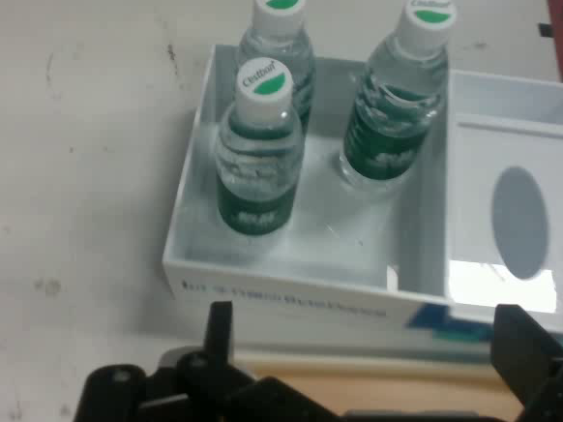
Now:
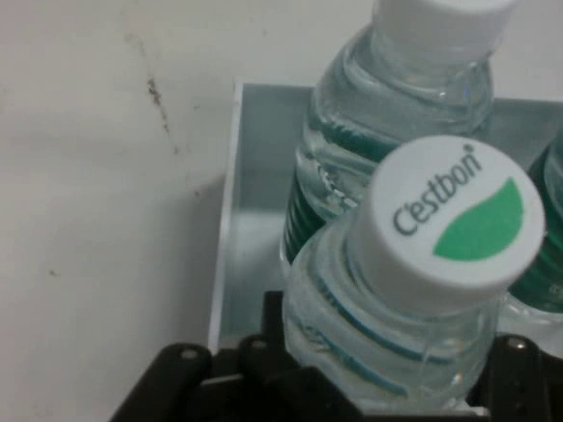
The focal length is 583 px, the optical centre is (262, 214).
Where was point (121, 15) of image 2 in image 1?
[154, 3]
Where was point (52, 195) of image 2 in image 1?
[107, 107]
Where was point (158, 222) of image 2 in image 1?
[167, 127]
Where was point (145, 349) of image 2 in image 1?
[154, 193]
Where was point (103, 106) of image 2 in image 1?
[140, 59]
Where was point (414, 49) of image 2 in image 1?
[266, 29]
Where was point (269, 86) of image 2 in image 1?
[230, 49]
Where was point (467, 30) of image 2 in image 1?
[282, 23]
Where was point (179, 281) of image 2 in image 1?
[176, 160]
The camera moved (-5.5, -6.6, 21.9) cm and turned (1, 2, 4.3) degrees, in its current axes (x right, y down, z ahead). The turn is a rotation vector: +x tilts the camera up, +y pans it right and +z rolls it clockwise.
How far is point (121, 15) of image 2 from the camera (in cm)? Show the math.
Match in image 1: (154, 3)
Lens distortion: small
Corrected for the turn = (154, 3) rotated by (-1, -2, -4.3) degrees = (118, 22)
Parallax in y = 22 - 15 = 7 px, too small to triangulate
Depth: about 37.3 cm
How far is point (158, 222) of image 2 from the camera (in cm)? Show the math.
Match in image 1: (167, 127)
Lens distortion: small
Corrected for the turn = (167, 127) rotated by (-1, -2, -4.3) degrees = (140, 145)
Parallax in y = 145 - 222 = -77 px
Pixels from centre = 145 - 214 = -69 px
Depth = (focal length * move down - pixels from centre * move ahead) / parallax = (583 * (-6.6) - (-69) * 21.9) / (-77) = (-3847.8 - (-1511.1)) / (-77) = -2336.7 / (-77) = 30.3 cm
